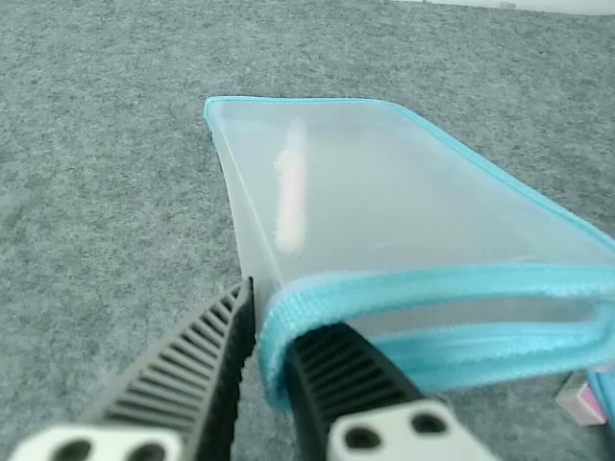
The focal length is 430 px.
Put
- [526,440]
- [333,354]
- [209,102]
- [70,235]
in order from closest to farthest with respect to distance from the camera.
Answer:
1. [333,354]
2. [526,440]
3. [70,235]
4. [209,102]

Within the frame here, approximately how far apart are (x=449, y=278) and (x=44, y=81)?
285 millimetres

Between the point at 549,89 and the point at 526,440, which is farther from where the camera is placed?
the point at 549,89

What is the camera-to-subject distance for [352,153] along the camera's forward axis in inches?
9.77

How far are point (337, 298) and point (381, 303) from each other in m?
0.011

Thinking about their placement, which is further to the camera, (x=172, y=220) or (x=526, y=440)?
(x=172, y=220)

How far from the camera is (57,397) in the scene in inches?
7.23

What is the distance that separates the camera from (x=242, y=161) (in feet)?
0.758

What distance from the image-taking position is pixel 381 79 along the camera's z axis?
0.299 meters

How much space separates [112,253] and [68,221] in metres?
0.032

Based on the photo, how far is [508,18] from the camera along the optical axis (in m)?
0.336

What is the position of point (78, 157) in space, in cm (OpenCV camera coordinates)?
(-13.0, -4.4, 24.8)

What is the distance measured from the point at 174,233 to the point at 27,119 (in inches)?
4.94

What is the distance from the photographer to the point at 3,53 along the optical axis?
0.292 m

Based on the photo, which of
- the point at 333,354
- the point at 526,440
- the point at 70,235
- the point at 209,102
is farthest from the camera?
the point at 209,102

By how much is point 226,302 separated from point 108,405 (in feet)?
0.133

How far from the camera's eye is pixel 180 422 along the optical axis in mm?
79

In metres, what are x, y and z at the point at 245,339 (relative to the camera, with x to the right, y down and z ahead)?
(-0.016, 0.028, 0.115)

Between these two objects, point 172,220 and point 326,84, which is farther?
point 326,84

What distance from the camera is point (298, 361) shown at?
9.8cm

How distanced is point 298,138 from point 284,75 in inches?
2.76

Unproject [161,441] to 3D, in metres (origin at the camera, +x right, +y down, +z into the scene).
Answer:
(-0.023, 0.033, 0.070)

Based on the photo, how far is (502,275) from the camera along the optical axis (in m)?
0.123
